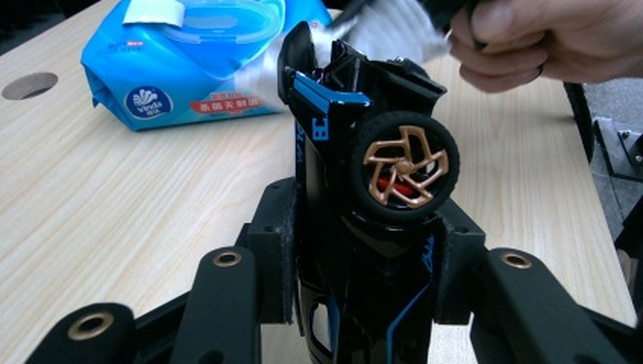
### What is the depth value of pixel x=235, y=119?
291 millimeters.

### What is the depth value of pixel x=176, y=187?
243 millimeters.

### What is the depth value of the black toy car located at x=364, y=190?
70 millimeters.

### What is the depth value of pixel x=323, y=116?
74 millimeters.

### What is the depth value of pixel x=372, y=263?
77 millimeters.

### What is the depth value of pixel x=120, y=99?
253 millimeters.

